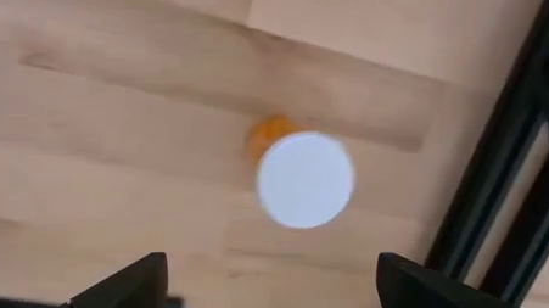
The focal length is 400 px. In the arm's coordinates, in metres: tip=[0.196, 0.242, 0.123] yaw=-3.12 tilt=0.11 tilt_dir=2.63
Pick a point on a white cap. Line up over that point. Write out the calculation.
White cap: pixel (306, 180)
Where the gripper would land: (235, 138)
Offset right in the picture ≈ 0.026 m
Offset up in the picture ≈ -0.004 m
Picture right, in the arm's axes = (cos(yaw), sin(yaw)) = (cos(-3.12), sin(-3.12)) = (-1.000, -0.022)
Picture up, in the arm's axes = (-sin(yaw), cos(yaw)) = (0.022, -1.000)
Move = offset right * picture right + offset up * picture up = 0.026 * (-1.000, -0.022) + (-0.004) * (0.022, -1.000) = (-0.026, 0.003) m
Goal = tip + move = (0.196, 0.242) + (-0.026, 0.003) = (0.170, 0.245) m
Distance to move = sqrt((-0.026)^2 + 0.003^2) = 0.026 m
Lined up already (within 0.02 m)? 0.026 >= 0.02, so no
